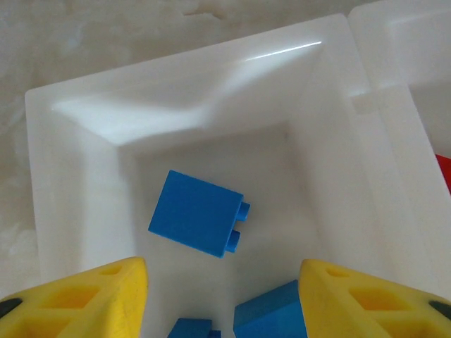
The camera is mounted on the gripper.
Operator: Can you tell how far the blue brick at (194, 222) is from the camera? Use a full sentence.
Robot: From where the picture was taken, the blue brick at (194, 222) is about 132 millimeters away.
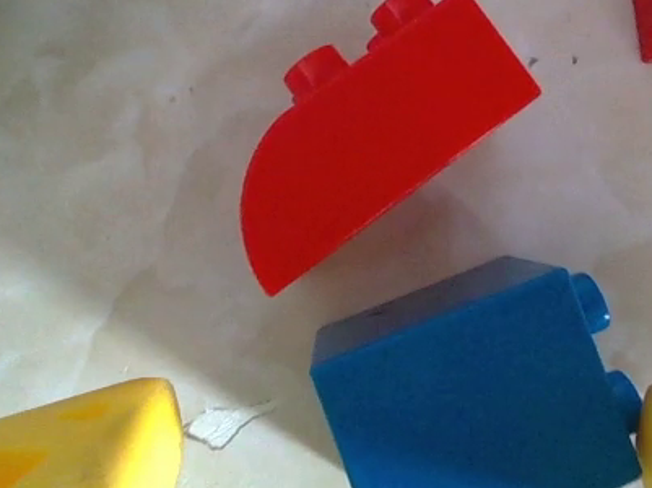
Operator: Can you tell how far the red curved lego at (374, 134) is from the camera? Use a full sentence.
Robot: From where the picture was taken, the red curved lego at (374, 134) is about 88 millimeters away.
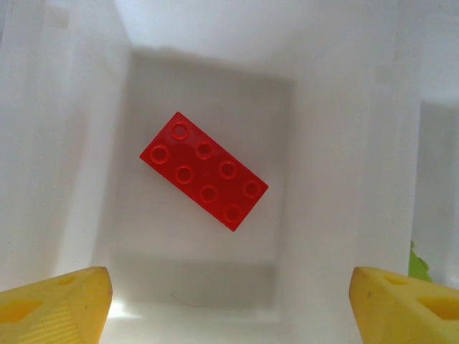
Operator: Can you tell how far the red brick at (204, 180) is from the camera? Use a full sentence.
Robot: From where the picture was taken, the red brick at (204, 180) is about 146 millimeters away.
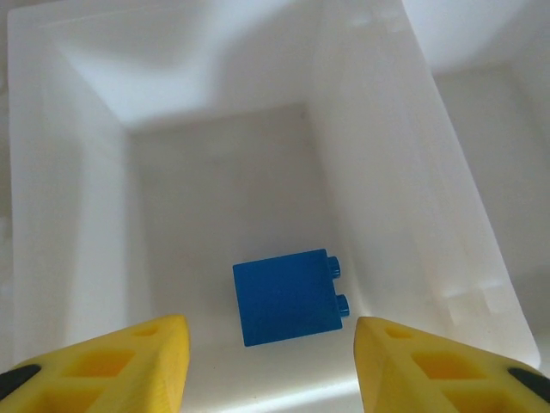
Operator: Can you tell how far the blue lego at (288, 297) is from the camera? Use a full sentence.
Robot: From where the picture was taken, the blue lego at (288, 297) is about 131 millimeters away.
